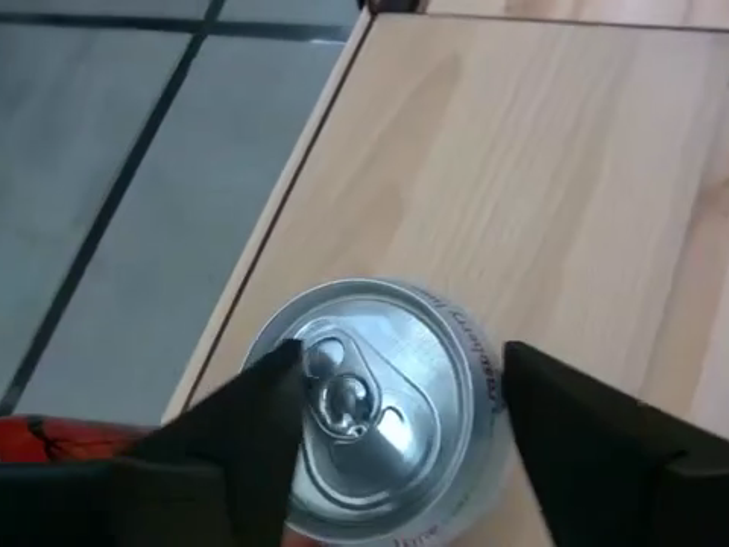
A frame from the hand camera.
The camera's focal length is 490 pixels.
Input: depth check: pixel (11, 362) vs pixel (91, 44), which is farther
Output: It's pixel (91, 44).
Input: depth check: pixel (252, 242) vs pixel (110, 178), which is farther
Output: It's pixel (110, 178).
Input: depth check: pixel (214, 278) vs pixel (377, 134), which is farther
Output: It's pixel (214, 278).
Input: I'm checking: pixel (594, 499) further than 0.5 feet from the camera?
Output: Nope
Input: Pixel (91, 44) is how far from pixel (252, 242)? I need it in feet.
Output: Straight line: 6 feet.
